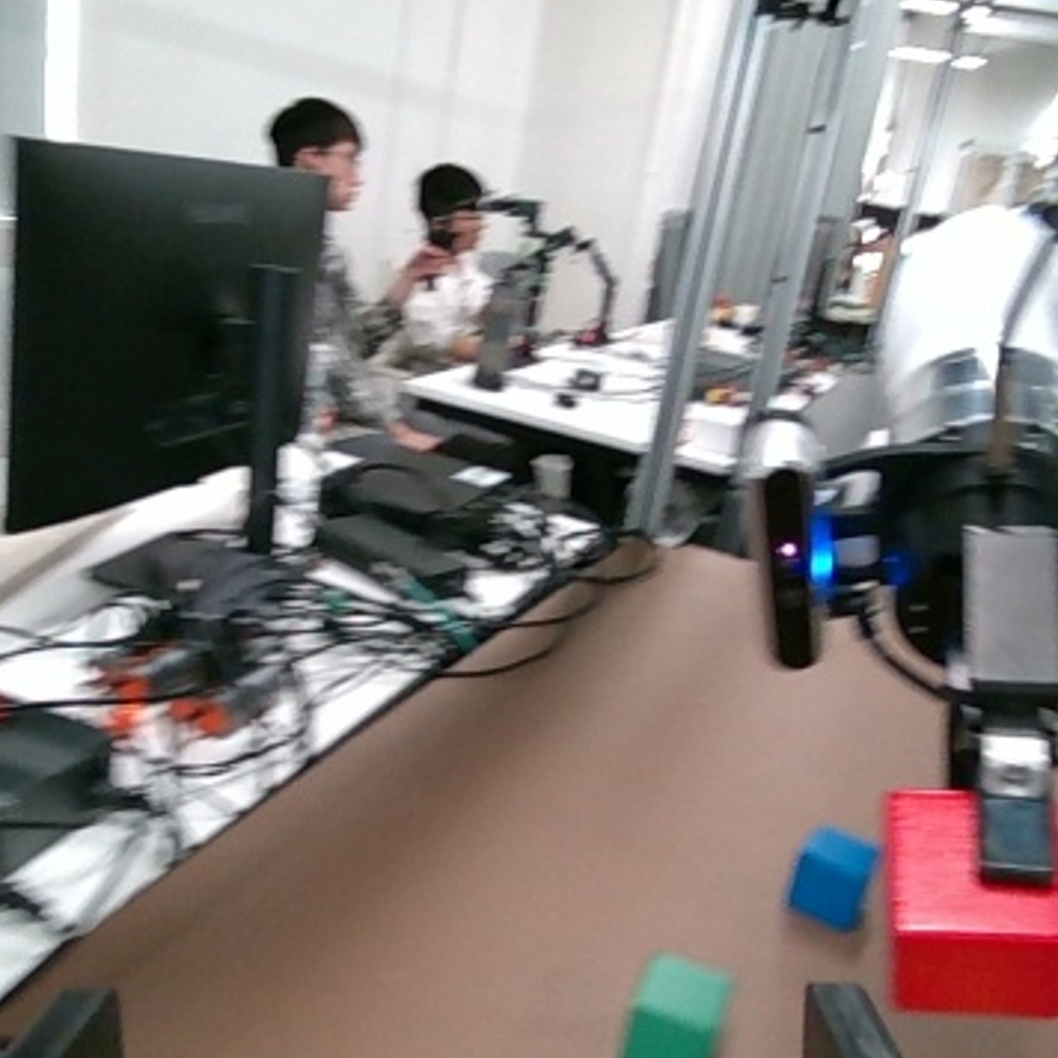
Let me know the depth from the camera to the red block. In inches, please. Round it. 14
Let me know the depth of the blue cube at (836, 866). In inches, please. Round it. 31
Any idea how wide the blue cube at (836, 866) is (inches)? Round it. 2
